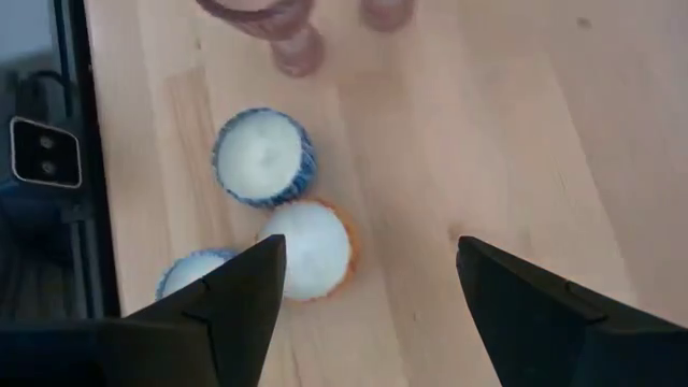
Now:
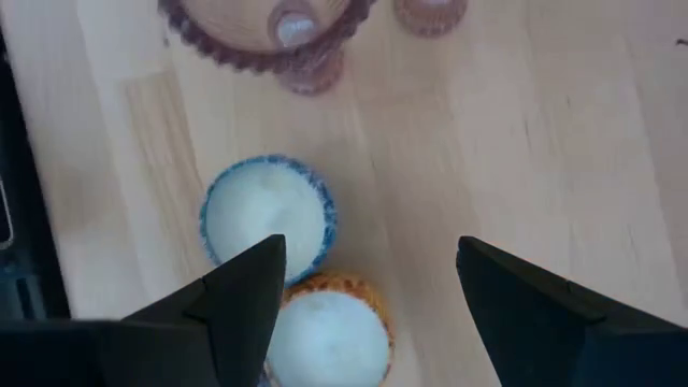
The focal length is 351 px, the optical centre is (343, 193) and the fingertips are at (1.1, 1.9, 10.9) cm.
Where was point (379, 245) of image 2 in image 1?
[350, 187]
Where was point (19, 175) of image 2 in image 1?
[89, 143]
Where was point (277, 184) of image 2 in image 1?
[269, 129]
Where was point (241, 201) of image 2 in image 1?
[243, 141]
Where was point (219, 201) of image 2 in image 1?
[228, 141]
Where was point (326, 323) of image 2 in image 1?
[303, 235]
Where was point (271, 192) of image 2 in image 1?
[264, 134]
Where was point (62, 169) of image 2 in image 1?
[119, 139]
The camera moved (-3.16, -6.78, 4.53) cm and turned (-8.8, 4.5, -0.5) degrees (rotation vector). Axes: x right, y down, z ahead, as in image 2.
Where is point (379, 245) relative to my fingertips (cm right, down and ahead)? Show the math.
Match in image 1: (350, 187)
Lens distortion: small
Without the rotation = (350, 187) rotated by (8.8, -4.5, 0.5) degrees = (323, 132)
Shift in y = 132 - 245 = -113 px
Pixels from centre = 132 - 193 = -61 px
Depth = (focal length × move down - pixels from centre × move ahead) / shift = (351 × (-6.78) - (-61) × 4.53) / (-113) = (-2379.78 - (-276.33)) / (-113) = -2103.45 / (-113) = 18.6 cm
Right of the camera = (x - centre x) × depth / focal length = (379 - 343) × 18.6 / 351 = 1.9 cm
Down from the camera = (y - centre y) × depth / focal length = (245 - 193) × 18.6 / 351 = 2.8 cm
Offset = (right, down, depth) - fingertips = (1.9, 2.8, 18.6) - (1.1, 1.9, 10.9) = (0.8, 0.9, 7.7) cm
Between the fingers? no
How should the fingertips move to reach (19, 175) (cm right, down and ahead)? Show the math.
Match in image 1: (89, 143)
Lens distortion: small
Without the rotation = (89, 143) rotated by (8.8, -4.5, 0.5) degrees = (34, 78)
Shift in y = 78 - 175 = -97 px
Pixels from centre = 78 - 193 = -115 px
Depth = (focal length × move down - pixels from centre × move ahead) / shift = (351 × (-6.78) - (-115) × 4.53) / (-97) = (-2379.78 - (-520.95)) / (-97) = -1858.83 / (-97) = 19.2 cm
Right of the camera ≈ -17.9 cm
Down from the camera ≈ -1.0 cm
Offset = (right, down, depth) - fingertips = (-17.9, -1.0, 19.2) - (1.1, 1.9, 10.9) = (-19.0, -2.9, 8.3) cm
Between the fingers? no
